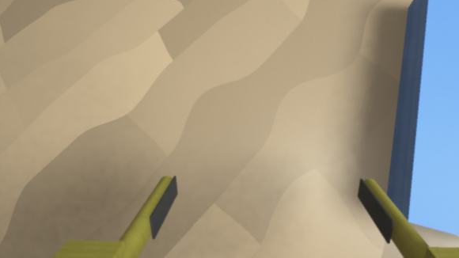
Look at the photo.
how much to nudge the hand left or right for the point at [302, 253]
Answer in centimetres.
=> 2.3 centimeters to the right
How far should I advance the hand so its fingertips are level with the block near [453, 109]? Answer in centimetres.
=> About 2.4 centimeters
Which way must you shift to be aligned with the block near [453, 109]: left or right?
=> Right
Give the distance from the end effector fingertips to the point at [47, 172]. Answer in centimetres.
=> About 17.8 centimeters
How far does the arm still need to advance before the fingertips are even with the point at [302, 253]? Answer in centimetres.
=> About 1.5 centimeters
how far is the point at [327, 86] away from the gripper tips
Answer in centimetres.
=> About 9.1 centimeters
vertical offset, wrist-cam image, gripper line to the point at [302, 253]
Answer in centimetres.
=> 5.6 centimeters down
